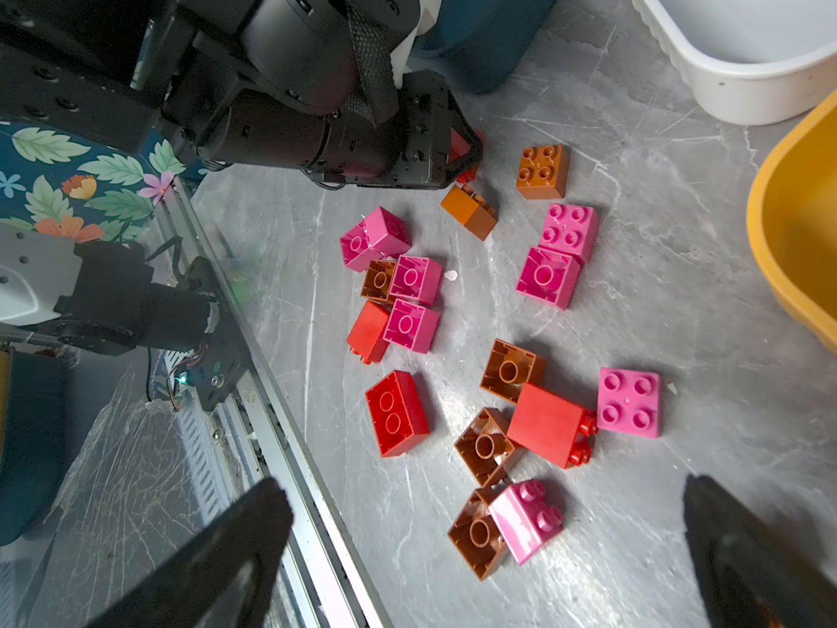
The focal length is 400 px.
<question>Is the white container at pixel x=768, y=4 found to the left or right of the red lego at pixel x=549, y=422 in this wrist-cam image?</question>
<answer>right</answer>
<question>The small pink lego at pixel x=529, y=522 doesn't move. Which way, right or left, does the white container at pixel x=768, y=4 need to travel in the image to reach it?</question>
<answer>left</answer>
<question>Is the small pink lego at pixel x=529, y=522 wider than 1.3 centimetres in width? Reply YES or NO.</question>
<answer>YES.</answer>
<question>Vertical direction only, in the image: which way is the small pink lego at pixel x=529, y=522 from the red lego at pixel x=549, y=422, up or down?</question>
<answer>down</answer>
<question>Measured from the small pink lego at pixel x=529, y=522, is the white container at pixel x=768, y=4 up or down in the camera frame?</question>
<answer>up</answer>
